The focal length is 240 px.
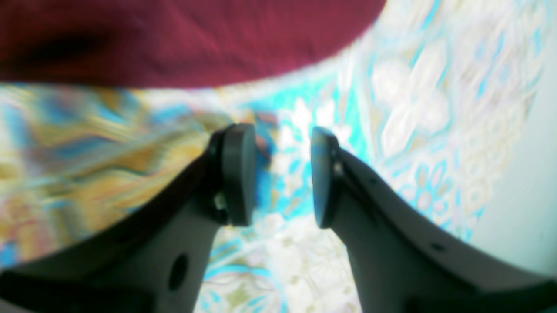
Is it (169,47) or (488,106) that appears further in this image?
(488,106)

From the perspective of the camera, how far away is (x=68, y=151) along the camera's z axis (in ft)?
0.356

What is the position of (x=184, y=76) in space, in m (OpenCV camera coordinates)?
(-0.047, -0.040, 0.120)

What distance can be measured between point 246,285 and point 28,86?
0.506 feet

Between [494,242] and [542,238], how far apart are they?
0.399ft

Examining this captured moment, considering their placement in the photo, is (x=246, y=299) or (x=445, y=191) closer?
(x=246, y=299)

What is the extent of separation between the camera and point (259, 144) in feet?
0.462

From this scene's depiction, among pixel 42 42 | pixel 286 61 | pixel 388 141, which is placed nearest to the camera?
pixel 42 42

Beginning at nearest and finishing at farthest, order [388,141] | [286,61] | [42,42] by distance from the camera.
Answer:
[42,42], [286,61], [388,141]

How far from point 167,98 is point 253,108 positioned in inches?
1.75

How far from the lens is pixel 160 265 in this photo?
6.1cm

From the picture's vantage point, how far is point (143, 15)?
0.109m

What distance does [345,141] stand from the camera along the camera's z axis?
16.2 centimetres

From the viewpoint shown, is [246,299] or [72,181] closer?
[72,181]

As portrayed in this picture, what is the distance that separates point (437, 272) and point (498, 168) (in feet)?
0.868

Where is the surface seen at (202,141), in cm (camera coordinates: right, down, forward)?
(-4.1, -0.8, 12.9)

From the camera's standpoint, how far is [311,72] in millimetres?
144

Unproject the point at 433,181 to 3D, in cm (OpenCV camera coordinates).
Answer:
(13.1, 2.1, 20.1)

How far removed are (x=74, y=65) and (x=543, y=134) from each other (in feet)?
1.334

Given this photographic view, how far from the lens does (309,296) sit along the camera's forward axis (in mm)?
178

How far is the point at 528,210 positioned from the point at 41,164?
17.25 inches

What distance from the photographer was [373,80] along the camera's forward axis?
0.161 metres

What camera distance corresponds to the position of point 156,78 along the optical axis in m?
0.115
